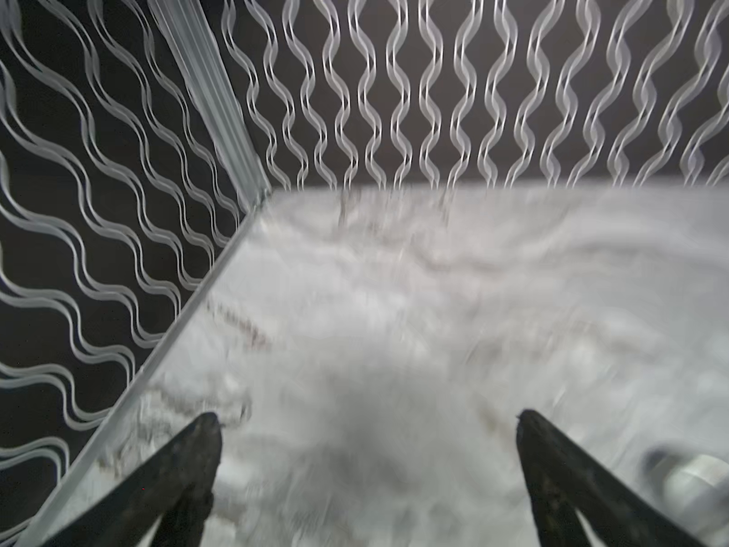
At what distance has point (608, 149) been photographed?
1.266 feet

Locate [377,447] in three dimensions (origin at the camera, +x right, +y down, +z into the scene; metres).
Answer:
(0.009, 0.112, 0.218)

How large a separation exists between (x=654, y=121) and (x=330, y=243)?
0.419 metres

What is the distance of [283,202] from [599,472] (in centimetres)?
44.4

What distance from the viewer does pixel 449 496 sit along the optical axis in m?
0.194

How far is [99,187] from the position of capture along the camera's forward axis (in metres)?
0.295

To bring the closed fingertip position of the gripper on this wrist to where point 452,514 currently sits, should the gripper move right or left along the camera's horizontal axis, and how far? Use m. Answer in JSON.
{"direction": "right", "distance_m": 0.051}

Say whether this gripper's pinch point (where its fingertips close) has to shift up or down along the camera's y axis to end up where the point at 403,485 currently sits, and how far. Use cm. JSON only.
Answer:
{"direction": "down", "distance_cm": 8.0}

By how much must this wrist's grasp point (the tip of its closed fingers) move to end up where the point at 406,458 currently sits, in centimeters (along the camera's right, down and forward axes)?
(2.7, 7.0, 11.4)

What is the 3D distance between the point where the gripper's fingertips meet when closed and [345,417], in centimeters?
14.8

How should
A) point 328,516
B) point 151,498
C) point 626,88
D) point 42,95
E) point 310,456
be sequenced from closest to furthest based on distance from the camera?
1. point 151,498
2. point 328,516
3. point 310,456
4. point 42,95
5. point 626,88

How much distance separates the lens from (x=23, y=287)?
245mm

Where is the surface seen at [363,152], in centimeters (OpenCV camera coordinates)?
(-0.2, -17.2, 45.2)

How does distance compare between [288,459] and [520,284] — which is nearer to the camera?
[288,459]

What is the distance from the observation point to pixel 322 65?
15.18 inches

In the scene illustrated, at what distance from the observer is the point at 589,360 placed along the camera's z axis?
9.21 inches

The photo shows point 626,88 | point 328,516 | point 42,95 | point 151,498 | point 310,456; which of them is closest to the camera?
point 151,498

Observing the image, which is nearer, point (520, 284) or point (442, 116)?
point (520, 284)

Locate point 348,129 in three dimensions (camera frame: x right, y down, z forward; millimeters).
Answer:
(-24, -197, 434)

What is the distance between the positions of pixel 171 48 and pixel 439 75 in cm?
33.1

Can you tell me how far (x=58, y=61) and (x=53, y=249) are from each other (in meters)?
0.150

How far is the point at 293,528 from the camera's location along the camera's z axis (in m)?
0.196

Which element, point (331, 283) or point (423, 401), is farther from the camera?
point (331, 283)

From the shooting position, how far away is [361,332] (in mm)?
282

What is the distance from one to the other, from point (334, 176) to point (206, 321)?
0.915 feet

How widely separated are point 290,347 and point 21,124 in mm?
266

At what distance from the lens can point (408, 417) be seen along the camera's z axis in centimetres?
22.7
